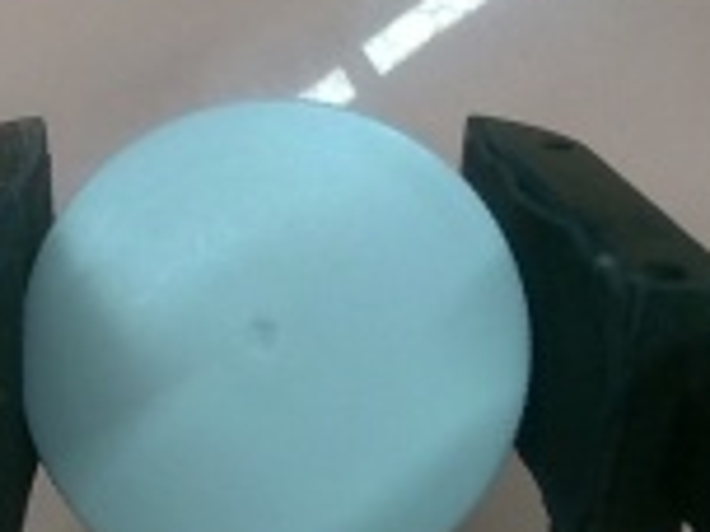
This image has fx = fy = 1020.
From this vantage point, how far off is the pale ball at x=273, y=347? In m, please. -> 0.075
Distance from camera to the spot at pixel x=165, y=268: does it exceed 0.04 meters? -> Yes
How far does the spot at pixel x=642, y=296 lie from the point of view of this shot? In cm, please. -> 7.3
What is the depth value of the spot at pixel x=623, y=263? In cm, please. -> 7.5
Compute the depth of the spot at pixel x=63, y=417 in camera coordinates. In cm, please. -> 7.5
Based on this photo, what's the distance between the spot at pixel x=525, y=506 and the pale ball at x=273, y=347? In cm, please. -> 6.9
